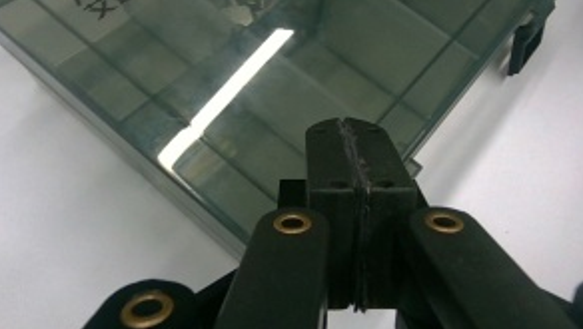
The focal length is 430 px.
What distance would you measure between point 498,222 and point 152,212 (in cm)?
13.0

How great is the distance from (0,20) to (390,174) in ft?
0.40

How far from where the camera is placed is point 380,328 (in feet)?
0.47

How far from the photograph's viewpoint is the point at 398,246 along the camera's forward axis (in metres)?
0.08

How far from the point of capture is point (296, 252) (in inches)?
2.78

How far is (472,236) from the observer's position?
7.3 cm

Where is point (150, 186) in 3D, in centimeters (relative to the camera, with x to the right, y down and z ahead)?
(-5.0, 0.8, 15.6)

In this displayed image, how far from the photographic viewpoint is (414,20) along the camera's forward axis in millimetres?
152

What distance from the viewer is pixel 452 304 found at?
0.197 ft

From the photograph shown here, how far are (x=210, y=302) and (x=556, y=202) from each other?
160 millimetres

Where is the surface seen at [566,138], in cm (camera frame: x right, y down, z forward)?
(12.4, -1.2, 18.9)

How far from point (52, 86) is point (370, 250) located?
103 millimetres

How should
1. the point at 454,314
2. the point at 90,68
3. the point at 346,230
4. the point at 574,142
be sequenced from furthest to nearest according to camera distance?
the point at 574,142, the point at 90,68, the point at 346,230, the point at 454,314

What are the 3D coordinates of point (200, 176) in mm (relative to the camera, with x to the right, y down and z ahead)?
(-24, 3, 117)

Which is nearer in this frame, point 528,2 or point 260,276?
point 260,276

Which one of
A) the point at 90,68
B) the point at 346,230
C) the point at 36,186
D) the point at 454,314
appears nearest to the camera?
the point at 454,314

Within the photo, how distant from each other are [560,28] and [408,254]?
0.21m

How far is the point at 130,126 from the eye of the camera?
0.12 meters

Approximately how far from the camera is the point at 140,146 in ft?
0.39

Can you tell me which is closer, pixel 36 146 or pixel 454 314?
pixel 454 314

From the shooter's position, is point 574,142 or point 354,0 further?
point 574,142

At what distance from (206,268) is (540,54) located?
0.618 feet

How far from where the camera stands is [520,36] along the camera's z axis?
182 millimetres
